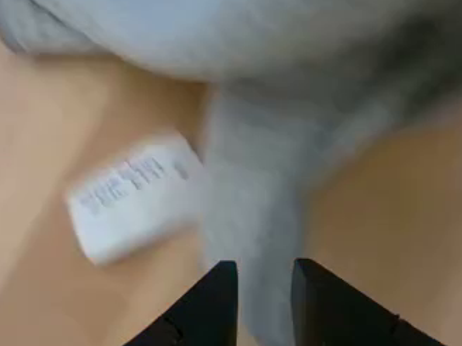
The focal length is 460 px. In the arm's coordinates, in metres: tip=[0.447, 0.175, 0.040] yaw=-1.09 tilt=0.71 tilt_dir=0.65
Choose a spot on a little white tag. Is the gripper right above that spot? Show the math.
Little white tag: pixel (133, 196)
Where the gripper would land: (274, 301)
Error right in the picture ~ -0.049 m
Error up in the picture ~ 0.038 m
Picture right, in the arm's axes = (cos(yaw), sin(yaw)) = (cos(-1.09), sin(-1.09)) = (0.462, -0.887)
Picture up, in the arm's axes = (-sin(yaw), cos(yaw)) = (0.887, 0.462)
Move = error right * picture right + error up * picture up = -0.049 * (0.462, -0.887) + 0.038 * (0.887, 0.462) = (0.011, 0.061) m
Goal = tip + move = (0.447, 0.175) + (0.011, 0.061) = (0.458, 0.236) m
Distance to move = sqrt(0.011**2 + 0.061**2) = 0.062 m
Lined up (within 0.02 m)? 0.062 >= 0.02, so no
